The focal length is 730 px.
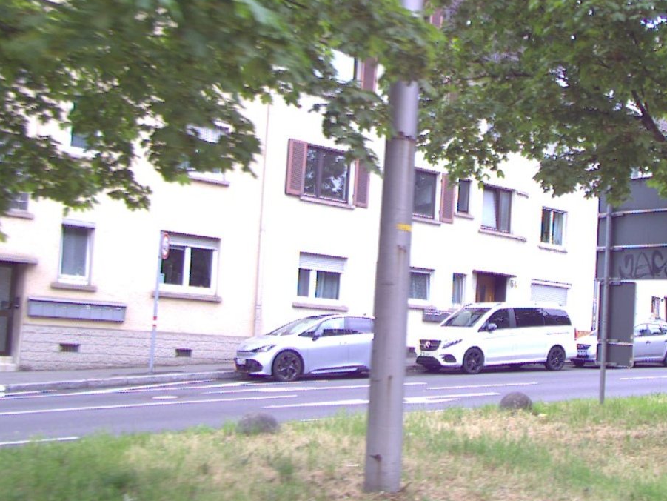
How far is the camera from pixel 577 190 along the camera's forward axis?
801cm

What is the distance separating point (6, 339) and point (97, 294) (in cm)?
219

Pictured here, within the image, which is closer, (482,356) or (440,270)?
(482,356)

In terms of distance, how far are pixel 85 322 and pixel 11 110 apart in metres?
12.8

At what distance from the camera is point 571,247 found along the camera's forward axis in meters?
27.6

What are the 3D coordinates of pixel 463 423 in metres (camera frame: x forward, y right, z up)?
(8.21, 1.51, -1.91)

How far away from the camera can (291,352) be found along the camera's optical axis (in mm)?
16758

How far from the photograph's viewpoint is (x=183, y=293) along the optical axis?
19.2 m

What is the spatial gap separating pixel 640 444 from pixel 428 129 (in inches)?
149

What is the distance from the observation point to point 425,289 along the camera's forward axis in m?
23.1

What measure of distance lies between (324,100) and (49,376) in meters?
12.7

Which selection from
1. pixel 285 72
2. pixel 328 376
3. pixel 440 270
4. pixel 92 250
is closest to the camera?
pixel 285 72

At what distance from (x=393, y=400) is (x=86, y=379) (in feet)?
39.9

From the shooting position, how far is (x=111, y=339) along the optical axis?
18.2 m

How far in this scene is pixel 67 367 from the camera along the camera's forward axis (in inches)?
670

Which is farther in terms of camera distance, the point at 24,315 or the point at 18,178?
the point at 24,315

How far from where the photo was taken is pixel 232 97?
133 inches

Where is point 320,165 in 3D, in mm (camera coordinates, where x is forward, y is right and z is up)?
(26090, -405, 2840)

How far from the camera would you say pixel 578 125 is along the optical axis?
7070 mm

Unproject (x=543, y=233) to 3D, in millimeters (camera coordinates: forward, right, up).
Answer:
(30104, 8841, 699)

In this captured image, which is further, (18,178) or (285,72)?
(18,178)

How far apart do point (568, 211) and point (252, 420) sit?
73.3 ft

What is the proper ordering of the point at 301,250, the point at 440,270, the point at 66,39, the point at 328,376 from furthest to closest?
1. the point at 440,270
2. the point at 301,250
3. the point at 328,376
4. the point at 66,39
